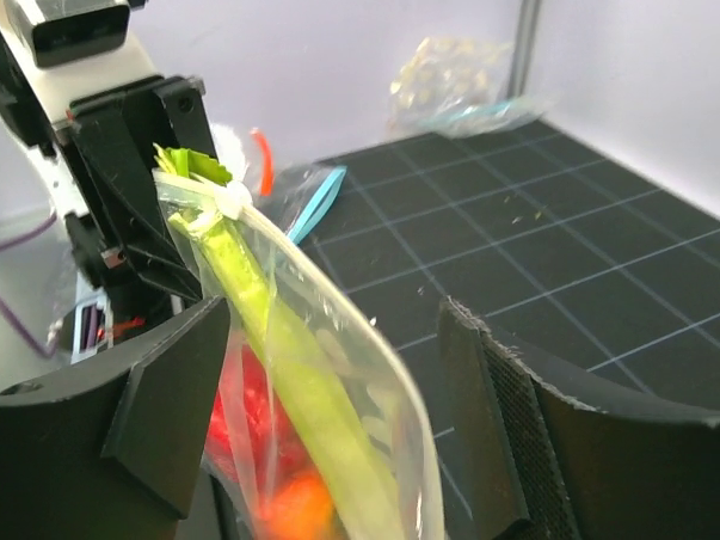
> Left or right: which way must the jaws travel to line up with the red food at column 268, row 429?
Left.
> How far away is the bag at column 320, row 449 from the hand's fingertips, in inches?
Around 5 inches.
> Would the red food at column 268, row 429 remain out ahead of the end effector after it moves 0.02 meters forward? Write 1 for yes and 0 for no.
0
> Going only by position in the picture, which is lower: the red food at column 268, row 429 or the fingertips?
The red food at column 268, row 429.
